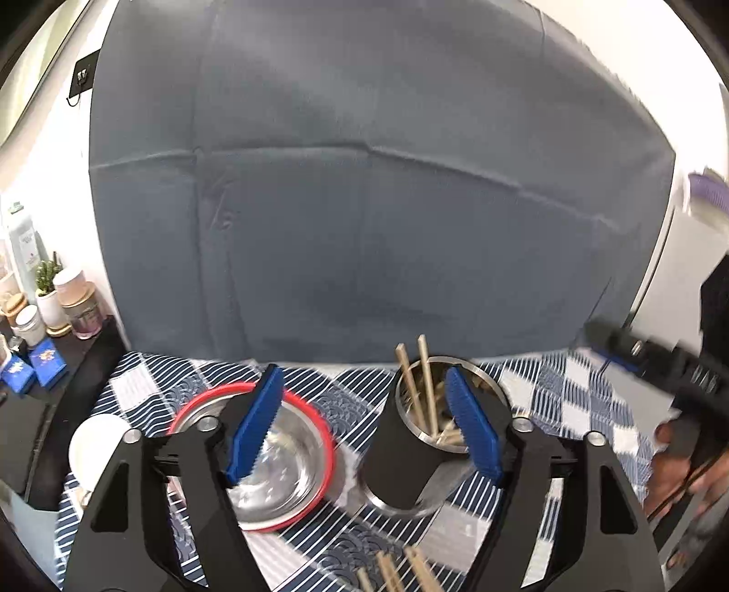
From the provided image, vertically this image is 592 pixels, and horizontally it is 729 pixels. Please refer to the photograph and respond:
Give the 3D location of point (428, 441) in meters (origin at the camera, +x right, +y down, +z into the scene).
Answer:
(0.044, 0.097, 0.169)

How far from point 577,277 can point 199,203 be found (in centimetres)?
61.3

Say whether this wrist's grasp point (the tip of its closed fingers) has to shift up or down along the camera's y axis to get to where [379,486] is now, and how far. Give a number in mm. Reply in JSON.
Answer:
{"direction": "down", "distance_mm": 149}

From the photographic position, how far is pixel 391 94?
23.8cm

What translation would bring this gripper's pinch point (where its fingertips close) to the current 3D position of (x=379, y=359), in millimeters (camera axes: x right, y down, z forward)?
(26, 64, 306)

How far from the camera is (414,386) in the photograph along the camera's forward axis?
0.221 m

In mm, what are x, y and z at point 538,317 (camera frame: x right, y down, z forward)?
(329, 39, 452)

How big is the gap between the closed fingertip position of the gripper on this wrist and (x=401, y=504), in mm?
190

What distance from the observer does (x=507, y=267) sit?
0.378 m

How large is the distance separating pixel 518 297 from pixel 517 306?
0.021 meters

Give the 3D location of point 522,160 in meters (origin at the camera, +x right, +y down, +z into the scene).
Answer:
(0.207, -0.178, 0.291)

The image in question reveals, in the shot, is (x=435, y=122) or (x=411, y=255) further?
(x=411, y=255)

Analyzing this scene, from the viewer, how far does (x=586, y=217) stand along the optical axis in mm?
350

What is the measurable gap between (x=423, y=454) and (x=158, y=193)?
14.77 inches

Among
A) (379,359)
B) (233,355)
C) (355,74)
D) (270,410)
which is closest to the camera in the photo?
(270,410)

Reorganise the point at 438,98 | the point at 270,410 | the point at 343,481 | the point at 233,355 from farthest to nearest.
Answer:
the point at 233,355 > the point at 343,481 > the point at 438,98 > the point at 270,410

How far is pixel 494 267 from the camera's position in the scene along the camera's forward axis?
0.373 metres

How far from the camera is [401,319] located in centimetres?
39.7

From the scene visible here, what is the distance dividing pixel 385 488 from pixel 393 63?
1.400ft

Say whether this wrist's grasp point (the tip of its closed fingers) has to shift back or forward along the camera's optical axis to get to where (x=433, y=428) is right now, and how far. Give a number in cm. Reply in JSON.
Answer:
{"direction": "forward", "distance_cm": 8.4}

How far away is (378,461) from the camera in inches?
8.68

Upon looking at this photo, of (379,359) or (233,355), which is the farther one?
(379,359)

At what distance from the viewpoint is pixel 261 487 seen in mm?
235

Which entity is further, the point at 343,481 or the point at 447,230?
the point at 447,230

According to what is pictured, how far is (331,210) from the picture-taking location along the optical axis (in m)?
0.299

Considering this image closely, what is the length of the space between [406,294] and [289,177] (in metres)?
0.210

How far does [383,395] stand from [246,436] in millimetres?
349
